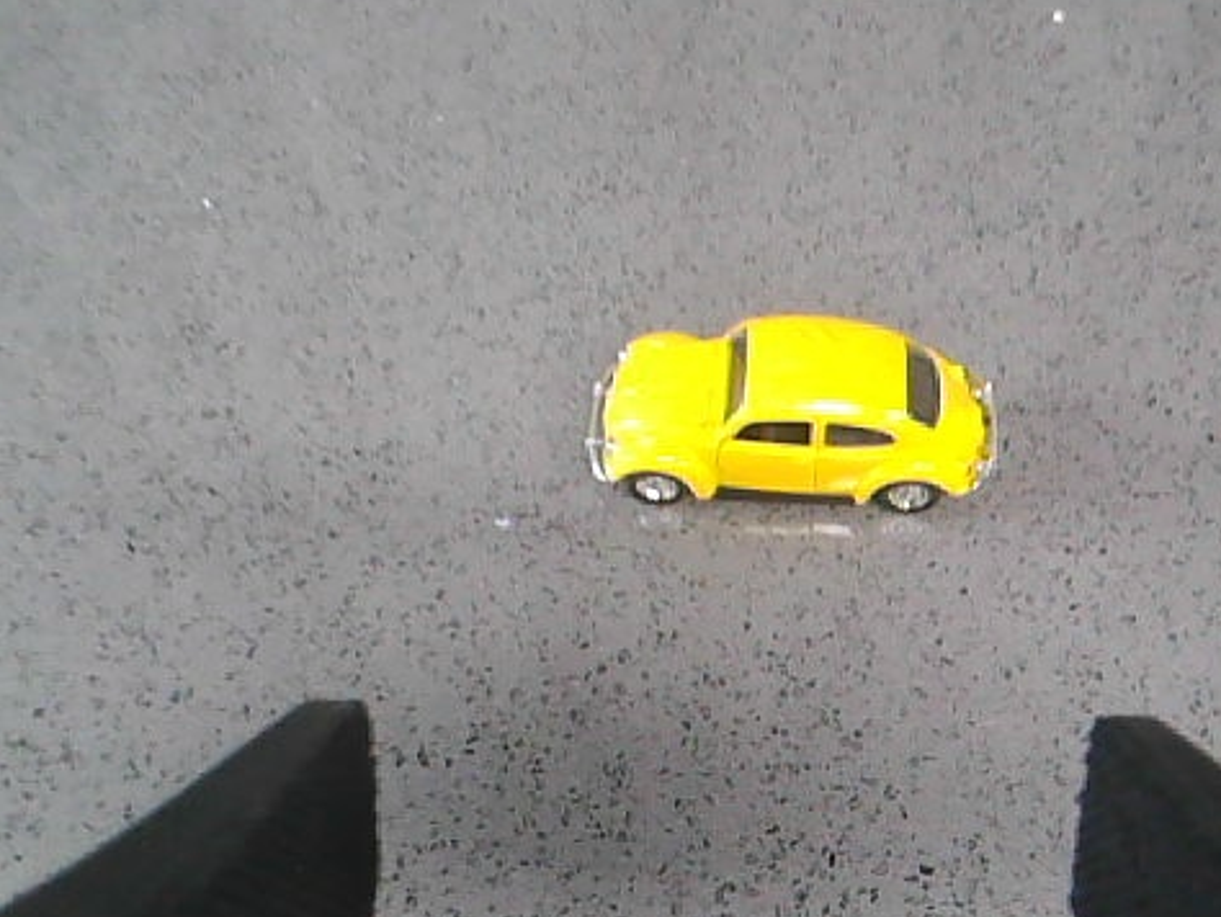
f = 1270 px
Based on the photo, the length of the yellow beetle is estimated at 11.1 cm.
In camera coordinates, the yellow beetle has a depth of 32.6 cm.
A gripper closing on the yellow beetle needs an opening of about 4.8 cm.
